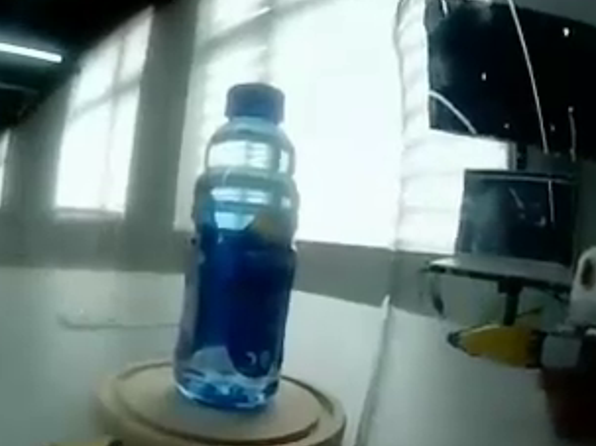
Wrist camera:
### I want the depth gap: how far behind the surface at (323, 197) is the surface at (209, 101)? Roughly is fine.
0.6 meters

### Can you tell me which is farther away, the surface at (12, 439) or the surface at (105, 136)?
the surface at (105, 136)

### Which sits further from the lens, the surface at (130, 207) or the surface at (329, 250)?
the surface at (130, 207)

